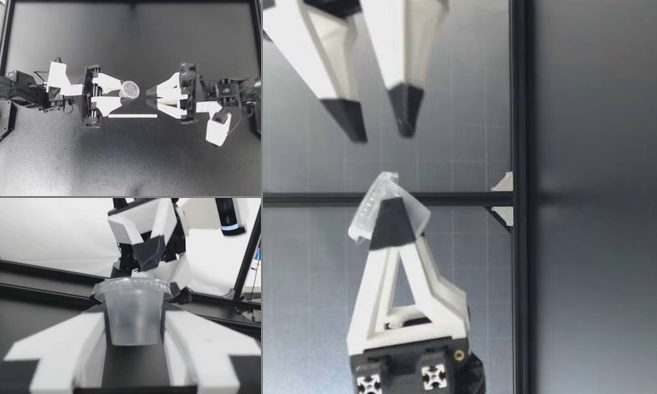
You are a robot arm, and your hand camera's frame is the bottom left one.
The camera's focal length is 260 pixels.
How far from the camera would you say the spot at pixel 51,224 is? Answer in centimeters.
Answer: 81.7 cm
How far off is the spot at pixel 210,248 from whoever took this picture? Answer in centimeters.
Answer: 80.9 cm
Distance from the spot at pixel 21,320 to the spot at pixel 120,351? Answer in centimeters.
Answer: 19.2 cm
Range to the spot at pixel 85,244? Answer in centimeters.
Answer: 87.3 cm
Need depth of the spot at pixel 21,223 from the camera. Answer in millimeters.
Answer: 791 mm
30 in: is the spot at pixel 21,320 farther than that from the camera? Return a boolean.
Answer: False
